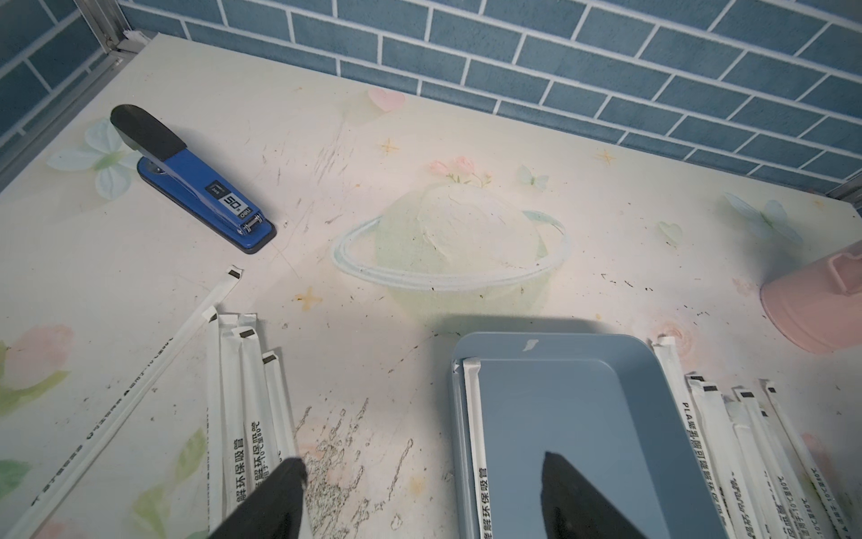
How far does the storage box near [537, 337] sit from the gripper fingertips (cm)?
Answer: 18.9 cm
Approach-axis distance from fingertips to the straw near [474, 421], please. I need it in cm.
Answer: 10.8 cm
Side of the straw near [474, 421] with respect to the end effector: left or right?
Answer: Right
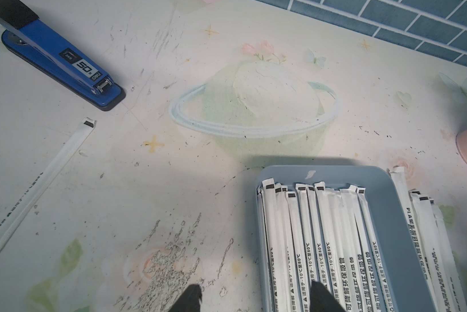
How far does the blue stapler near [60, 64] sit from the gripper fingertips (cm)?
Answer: 28.7 cm
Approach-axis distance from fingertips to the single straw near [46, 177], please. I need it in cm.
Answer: 11.8 cm
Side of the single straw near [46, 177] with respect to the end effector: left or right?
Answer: Left
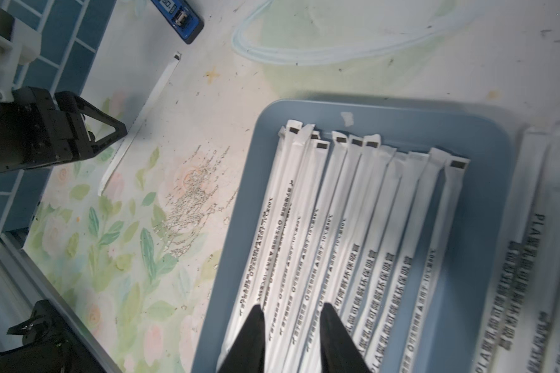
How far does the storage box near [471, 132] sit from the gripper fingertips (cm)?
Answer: 17.9 cm
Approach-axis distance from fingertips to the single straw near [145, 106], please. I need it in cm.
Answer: 28.1 cm
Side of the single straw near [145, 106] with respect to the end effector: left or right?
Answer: Left
